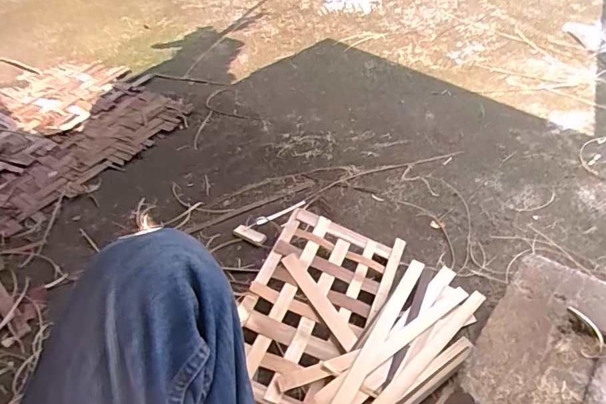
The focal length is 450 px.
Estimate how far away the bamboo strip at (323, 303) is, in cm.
78.5
